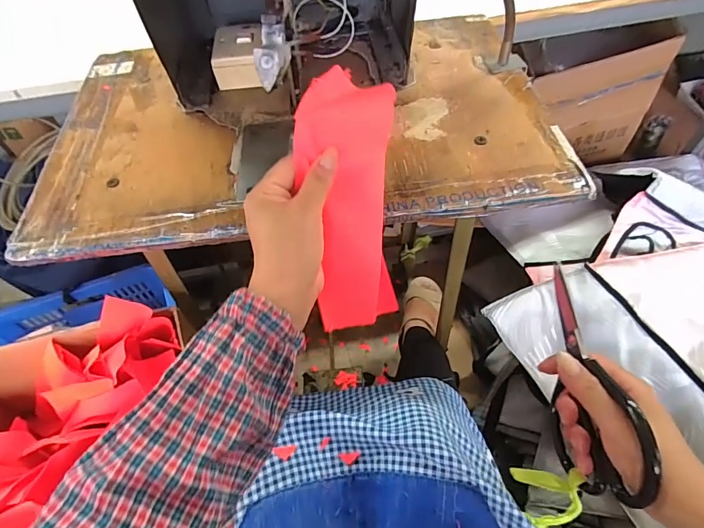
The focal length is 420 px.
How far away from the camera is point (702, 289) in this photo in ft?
2.64

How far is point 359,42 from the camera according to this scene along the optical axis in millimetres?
617

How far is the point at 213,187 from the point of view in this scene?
0.47 meters

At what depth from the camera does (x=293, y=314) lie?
0.30 meters

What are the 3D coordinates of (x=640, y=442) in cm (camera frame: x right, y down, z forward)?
(19.8, 12.3, 28.6)

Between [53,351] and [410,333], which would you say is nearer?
[53,351]

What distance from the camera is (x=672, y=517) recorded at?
0.28m

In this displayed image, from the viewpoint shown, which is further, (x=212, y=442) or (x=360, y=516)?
(x=360, y=516)

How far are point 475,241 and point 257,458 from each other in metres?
0.96

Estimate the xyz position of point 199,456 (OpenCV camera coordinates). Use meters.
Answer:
(-0.090, 0.114, 0.247)

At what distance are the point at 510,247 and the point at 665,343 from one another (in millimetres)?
394

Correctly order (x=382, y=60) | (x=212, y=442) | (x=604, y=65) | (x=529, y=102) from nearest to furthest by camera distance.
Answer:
(x=212, y=442), (x=529, y=102), (x=382, y=60), (x=604, y=65)

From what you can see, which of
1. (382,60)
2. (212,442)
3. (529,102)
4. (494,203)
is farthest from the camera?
(382,60)

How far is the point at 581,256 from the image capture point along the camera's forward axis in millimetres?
949

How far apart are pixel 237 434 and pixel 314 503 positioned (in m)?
0.22

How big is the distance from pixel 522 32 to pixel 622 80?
0.28 m

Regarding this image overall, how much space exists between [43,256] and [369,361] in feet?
2.74

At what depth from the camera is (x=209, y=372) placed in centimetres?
26.8

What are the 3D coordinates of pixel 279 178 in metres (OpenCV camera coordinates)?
(-0.058, -0.069, 0.334)

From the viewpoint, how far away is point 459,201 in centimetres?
43.0

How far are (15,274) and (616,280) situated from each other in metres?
1.48

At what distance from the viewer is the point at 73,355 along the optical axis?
0.57 m

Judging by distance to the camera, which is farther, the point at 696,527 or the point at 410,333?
the point at 410,333
